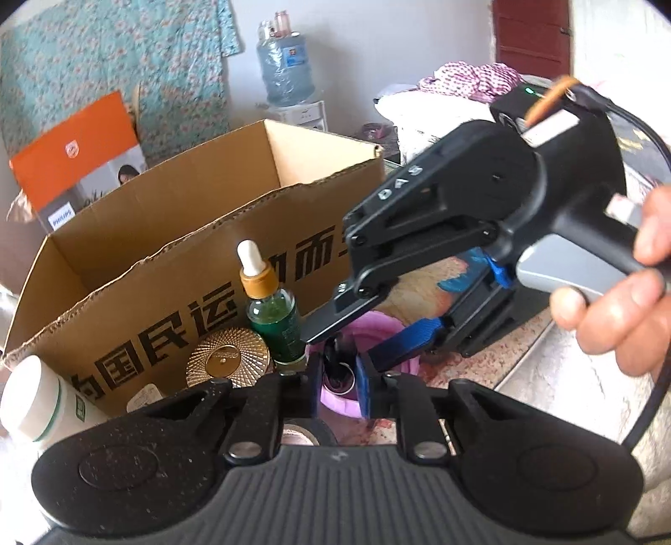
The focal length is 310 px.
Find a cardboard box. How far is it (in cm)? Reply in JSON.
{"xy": [117, 318], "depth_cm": 15.5}
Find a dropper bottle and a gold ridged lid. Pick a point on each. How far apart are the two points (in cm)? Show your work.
Dropper bottle: pixel (271, 311), depth ≈ 19.4 cm
Gold ridged lid: pixel (236, 354), depth ≈ 18.5 cm
Offset in the image plane ≈ 3.4 cm
Depth offset = 19.4 - 18.5 = 0.9 cm
Distance = √(offset in the image plane² + depth offset²) = √(3.4² + 0.9²) = 3.5 cm
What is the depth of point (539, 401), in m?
0.181
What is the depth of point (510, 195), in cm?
11.7
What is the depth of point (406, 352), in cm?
17.8
